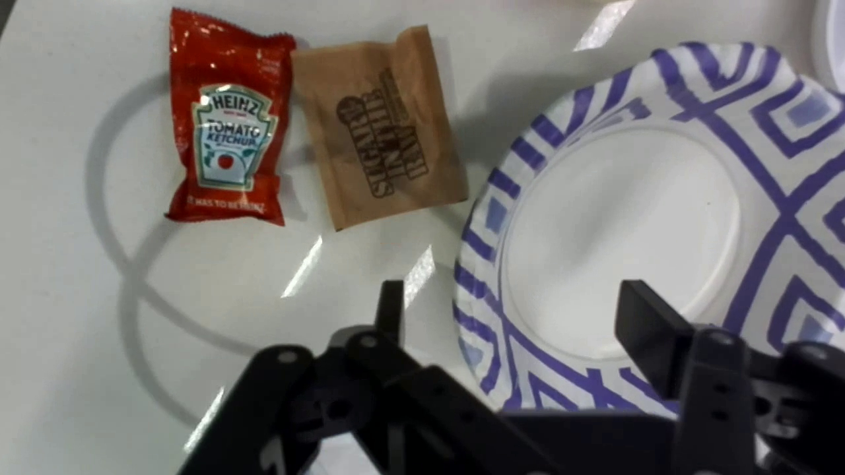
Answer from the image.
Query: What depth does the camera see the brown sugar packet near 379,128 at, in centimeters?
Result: The depth is 16cm.
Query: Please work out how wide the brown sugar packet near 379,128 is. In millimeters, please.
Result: Probably around 48mm.
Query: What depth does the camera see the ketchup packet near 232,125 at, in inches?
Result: About 6in.
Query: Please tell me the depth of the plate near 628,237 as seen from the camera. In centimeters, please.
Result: 20cm, roughly.
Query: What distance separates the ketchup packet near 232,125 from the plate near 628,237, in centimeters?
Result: roughly 16cm
